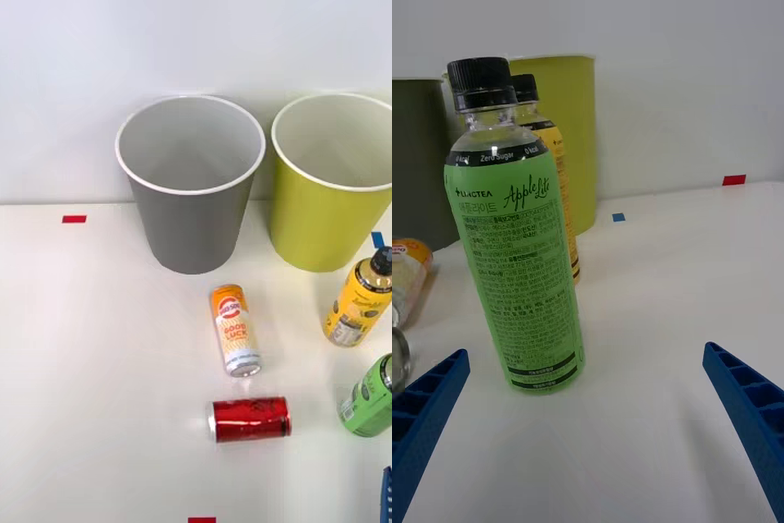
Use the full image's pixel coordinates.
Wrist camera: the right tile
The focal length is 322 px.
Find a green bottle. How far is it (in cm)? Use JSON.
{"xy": [514, 238], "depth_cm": 16.8}
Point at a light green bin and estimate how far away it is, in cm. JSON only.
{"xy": [576, 122], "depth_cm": 41.0}
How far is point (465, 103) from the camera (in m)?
0.15
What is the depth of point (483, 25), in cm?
46.1
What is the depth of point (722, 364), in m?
0.13
